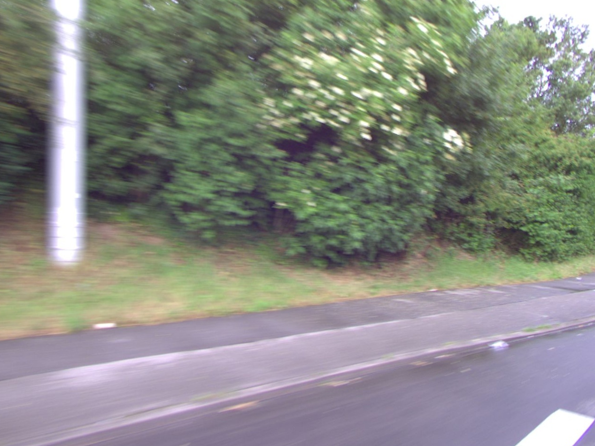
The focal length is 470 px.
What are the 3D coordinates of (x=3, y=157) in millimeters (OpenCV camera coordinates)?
(-4246, -904, 6337)

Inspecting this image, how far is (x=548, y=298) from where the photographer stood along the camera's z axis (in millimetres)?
8971

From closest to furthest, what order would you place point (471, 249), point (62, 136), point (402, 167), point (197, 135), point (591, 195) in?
1. point (62, 136)
2. point (197, 135)
3. point (402, 167)
4. point (471, 249)
5. point (591, 195)

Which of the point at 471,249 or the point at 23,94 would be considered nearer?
the point at 23,94

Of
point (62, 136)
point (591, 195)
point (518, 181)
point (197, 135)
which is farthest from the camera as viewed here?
point (591, 195)

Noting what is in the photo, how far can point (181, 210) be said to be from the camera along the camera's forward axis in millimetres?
9096

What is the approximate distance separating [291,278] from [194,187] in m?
2.30

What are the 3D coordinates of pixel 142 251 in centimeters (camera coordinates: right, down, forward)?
(-256, 46, 750)

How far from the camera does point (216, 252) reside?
325 inches

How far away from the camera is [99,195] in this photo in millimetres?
8213

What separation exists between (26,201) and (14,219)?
46cm

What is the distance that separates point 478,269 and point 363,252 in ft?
12.0

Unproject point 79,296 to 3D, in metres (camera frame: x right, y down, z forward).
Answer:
(-2.90, 0.93, 5.94)

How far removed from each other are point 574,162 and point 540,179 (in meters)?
1.06

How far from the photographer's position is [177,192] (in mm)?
7561

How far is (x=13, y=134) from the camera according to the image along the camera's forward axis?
6.67 metres

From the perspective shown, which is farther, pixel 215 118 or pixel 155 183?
pixel 155 183

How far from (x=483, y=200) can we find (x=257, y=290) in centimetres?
786

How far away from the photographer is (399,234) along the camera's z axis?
9786mm

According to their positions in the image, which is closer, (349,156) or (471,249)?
(349,156)

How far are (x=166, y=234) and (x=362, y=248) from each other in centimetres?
372

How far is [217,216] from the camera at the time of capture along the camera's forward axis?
7.83 m

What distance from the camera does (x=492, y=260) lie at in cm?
1263
